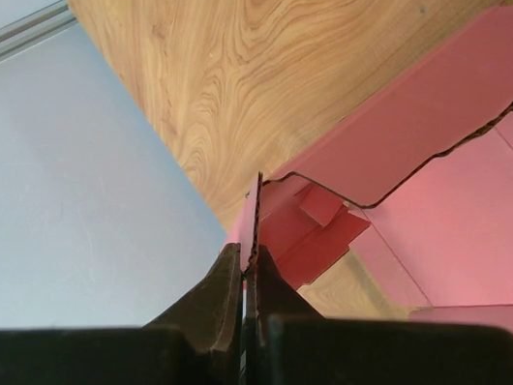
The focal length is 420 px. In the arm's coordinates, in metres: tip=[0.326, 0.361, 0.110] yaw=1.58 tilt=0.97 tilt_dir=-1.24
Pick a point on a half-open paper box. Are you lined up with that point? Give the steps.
Half-open paper box: at (438, 186)
Spot straight below the gripper: (416, 126)
Error right in the image ≈ 0.023 m
Error up in the image ≈ -0.017 m
Image right, in the arm's axes = (cos(yaw), sin(yaw)) = (cos(1.58), sin(1.58)) = (-0.009, 1.000)
Image up, in the arm's axes = (-sin(yaw), cos(yaw)) = (-1.000, -0.009)
Move = error right × image right + error up × image up = 0.023 × (-0.009, 1.000) + (-0.017) × (-1.000, -0.009) = (0.017, 0.023) m
Target = tip + move = (0.326, 0.361) + (0.017, 0.023) = (0.343, 0.384) m
Length of the move = √(0.017² + 0.023²) = 0.029 m
Lined up (within 0.02 m)? 0.029 ≥ 0.02, so no
